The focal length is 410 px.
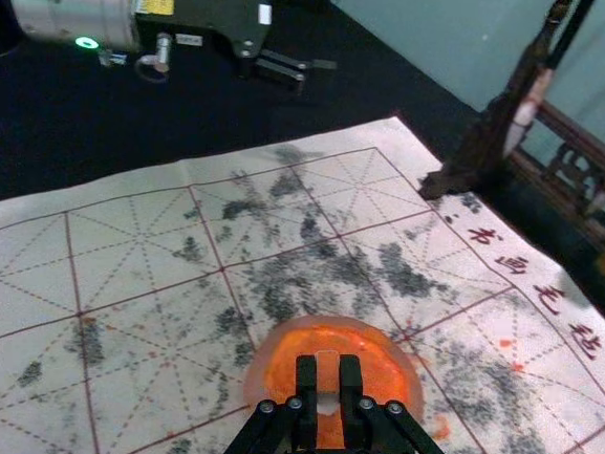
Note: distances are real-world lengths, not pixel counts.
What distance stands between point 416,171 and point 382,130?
0.07 metres

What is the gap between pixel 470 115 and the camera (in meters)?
0.49

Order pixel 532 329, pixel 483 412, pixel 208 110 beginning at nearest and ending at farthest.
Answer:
pixel 483 412 → pixel 532 329 → pixel 208 110

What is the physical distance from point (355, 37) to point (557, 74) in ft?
1.02

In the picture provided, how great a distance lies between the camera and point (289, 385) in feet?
0.75

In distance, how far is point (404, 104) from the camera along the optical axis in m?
0.50

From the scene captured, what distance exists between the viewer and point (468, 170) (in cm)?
37.0

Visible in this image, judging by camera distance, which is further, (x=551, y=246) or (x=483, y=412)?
(x=551, y=246)

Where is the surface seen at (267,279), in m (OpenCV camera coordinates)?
(-0.025, 0.039, 0.303)

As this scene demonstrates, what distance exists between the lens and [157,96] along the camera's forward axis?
1.522 ft

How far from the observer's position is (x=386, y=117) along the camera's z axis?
472mm

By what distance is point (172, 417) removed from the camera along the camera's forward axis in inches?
9.16

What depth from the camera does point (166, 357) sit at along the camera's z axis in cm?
25.7

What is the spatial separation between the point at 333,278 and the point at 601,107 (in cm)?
30.1

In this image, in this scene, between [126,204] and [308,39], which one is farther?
[308,39]

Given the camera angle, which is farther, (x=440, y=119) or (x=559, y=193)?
(x=440, y=119)

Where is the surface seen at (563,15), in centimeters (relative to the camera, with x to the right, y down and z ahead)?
(17.7, -14.4, 27.8)

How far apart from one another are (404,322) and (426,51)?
41.4cm

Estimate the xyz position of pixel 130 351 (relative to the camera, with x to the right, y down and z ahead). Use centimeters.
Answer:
(-10.8, 7.8, 25.7)

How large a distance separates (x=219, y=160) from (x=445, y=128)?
0.26m

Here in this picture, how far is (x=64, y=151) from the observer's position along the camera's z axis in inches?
15.21

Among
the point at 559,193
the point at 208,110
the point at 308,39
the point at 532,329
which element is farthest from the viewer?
the point at 308,39

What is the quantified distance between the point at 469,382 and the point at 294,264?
0.473 ft
